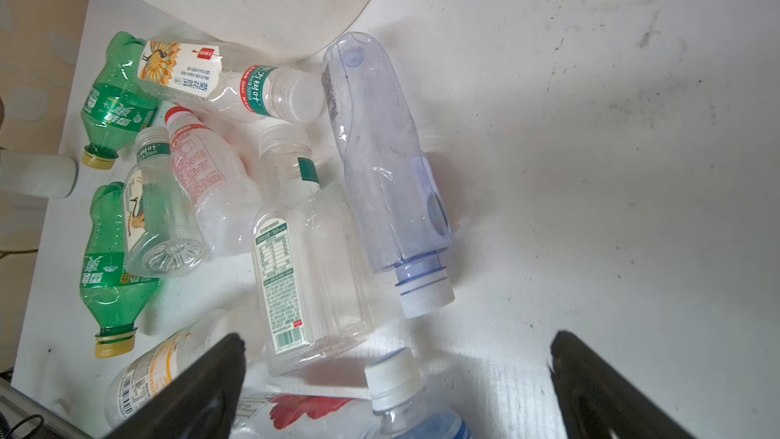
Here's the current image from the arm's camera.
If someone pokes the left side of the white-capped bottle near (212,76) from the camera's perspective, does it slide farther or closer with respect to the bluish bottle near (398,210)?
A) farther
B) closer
B) closer
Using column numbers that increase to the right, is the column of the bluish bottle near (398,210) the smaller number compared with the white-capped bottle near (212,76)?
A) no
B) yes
A) no
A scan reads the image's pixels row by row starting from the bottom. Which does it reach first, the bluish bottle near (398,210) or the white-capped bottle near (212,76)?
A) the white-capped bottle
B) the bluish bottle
B) the bluish bottle
